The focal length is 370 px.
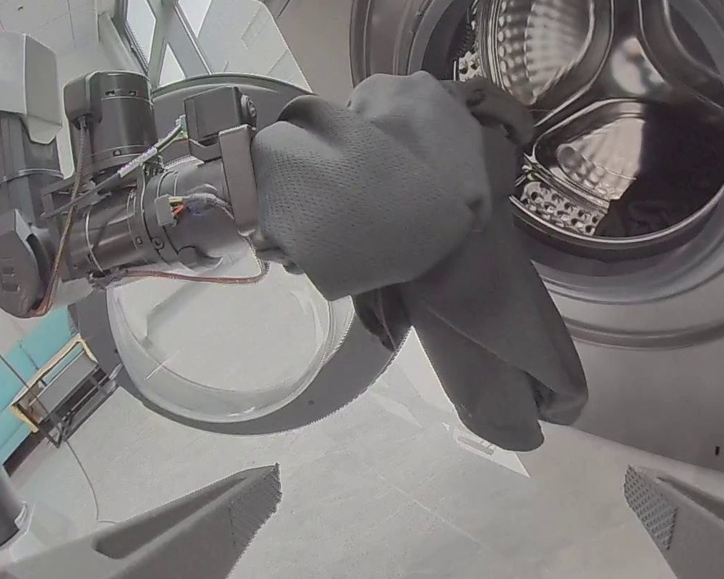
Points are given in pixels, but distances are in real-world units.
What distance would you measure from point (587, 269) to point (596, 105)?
0.972 ft

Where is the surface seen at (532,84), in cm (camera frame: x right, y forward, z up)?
(26.2, 50.8, 33.6)

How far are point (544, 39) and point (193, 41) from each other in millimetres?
2757

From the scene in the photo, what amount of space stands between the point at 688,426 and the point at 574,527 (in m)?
0.208

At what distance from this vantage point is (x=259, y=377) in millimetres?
491

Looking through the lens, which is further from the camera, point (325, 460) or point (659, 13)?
point (325, 460)

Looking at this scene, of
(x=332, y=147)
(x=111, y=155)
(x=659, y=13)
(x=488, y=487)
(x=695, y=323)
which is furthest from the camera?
(x=488, y=487)

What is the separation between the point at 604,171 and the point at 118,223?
0.621m

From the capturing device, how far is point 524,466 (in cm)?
51.7

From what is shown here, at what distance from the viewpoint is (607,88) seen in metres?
0.407

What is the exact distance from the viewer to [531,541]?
1.367 feet

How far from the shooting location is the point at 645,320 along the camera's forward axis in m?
0.290

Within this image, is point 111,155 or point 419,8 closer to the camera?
point 111,155

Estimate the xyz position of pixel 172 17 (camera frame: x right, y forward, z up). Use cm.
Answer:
(-144.1, 220.2, 188.8)

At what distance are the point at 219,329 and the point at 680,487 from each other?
47.9 centimetres

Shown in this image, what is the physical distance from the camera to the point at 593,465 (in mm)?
446

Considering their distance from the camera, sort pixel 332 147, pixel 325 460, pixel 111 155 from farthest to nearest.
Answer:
1. pixel 325 460
2. pixel 111 155
3. pixel 332 147

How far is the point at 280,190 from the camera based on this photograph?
0.544 feet

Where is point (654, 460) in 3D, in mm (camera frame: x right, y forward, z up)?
(395, 387, -247)

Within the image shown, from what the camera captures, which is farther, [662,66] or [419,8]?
[662,66]

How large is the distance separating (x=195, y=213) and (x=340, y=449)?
2.349ft

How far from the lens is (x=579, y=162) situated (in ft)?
1.726

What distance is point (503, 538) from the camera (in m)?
0.444
